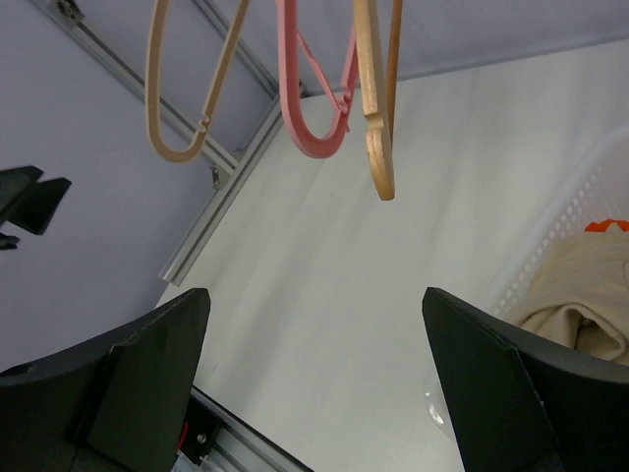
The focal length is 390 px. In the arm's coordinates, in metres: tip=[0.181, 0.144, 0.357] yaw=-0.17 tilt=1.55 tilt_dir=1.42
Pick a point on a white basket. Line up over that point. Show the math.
White basket: at (593, 194)
Where the gripper would land: (507, 443)
Offset right in the picture: about 0.156 m
Offset up in the picture: about 0.194 m
Picture right, in the arm's axes = (cos(yaw), sin(yaw)) = (cos(-0.17), sin(-0.17)) = (0.986, -0.169)
Picture up, in the arm's axes = (-sin(yaw), cos(yaw)) = (0.169, 0.986)
Move = offset right * picture right + offset up * picture up = 0.156 * (0.986, -0.169) + 0.194 * (0.169, 0.986) = (0.187, 0.165) m
Target = tip + move = (0.181, 0.144) + (0.187, 0.165) = (0.368, 0.309) m
Distance to move = sqrt(0.187^2 + 0.165^2) = 0.249 m
Lined up already (within 0.02 m)? 0.249 >= 0.02, so no
